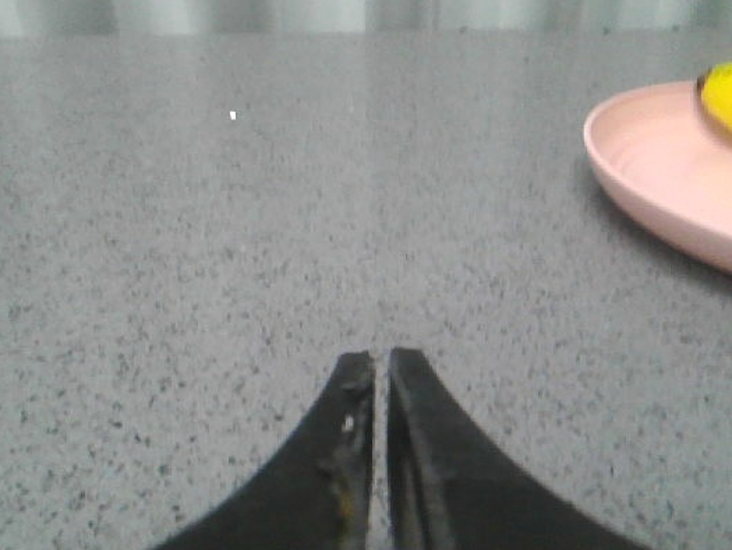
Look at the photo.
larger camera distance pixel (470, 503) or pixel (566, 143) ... pixel (566, 143)
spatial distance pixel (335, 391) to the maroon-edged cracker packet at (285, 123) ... no maroon-edged cracker packet in view
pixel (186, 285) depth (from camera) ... 10.4 in
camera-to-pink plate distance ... 12.7 in
